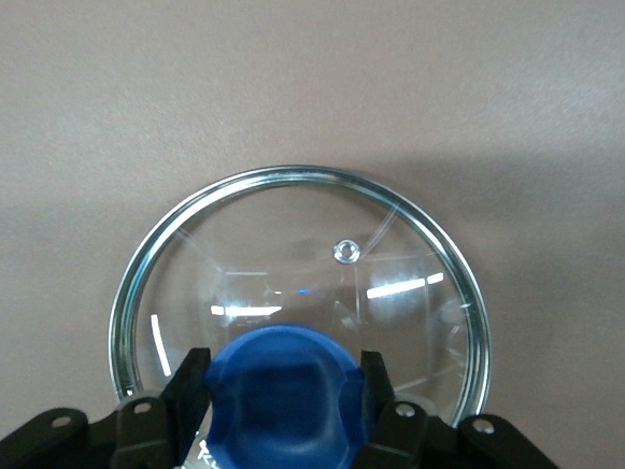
(1) How much distance separates the camera from the spot at pixel <30, 357>?
Solution: Approximately 8.4 in.
(2) Report the depth value at the spot at pixel <375, 442>.
Solution: Looks like 3.8 in.
(3) Quick check: how far is the spot at pixel <30, 357> from the spot at pixel <45, 401>?
Solution: Estimated: 1.0 in.
(4) Please report the distance between the lens and the spot at pixel <126, 361>.
Solution: It's 7.9 in away.
(5) What distance separates the spot at pixel <489, 269> from the camera?
Solution: Approximately 7.9 in.
(6) Give me the depth of the spot at pixel <494, 137>.
Solution: Depth: 7.6 in.
